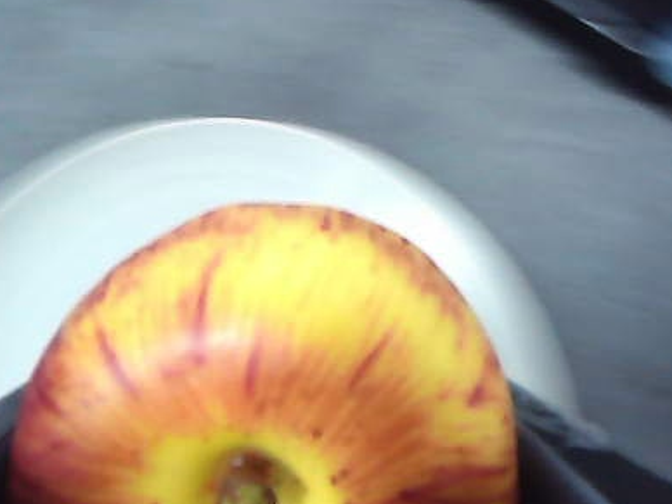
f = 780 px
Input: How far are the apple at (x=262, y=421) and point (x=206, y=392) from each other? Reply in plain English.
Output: The Euclidean distance from the apple at (x=262, y=421) to point (x=206, y=392) measures 0.008 m.
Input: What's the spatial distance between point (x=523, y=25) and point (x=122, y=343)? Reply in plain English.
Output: As the crow flies, point (x=523, y=25) to point (x=122, y=343) is 0.257 m.
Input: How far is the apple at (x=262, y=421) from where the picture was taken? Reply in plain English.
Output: The estimated depth of the apple at (x=262, y=421) from the camera is 0.098 m.
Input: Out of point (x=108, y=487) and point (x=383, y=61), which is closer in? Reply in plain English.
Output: Comparing point (x=108, y=487) and point (x=383, y=61), the smaller distance from the camera belongs to point (x=108, y=487).
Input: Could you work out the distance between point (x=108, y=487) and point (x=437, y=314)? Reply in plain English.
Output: distance from point (x=108, y=487) to point (x=437, y=314) is roughly 0.048 m
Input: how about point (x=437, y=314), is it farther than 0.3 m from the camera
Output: no
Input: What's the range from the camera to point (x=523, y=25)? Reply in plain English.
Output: Relative to the camera, point (x=523, y=25) sits at a depth of 0.314 m.
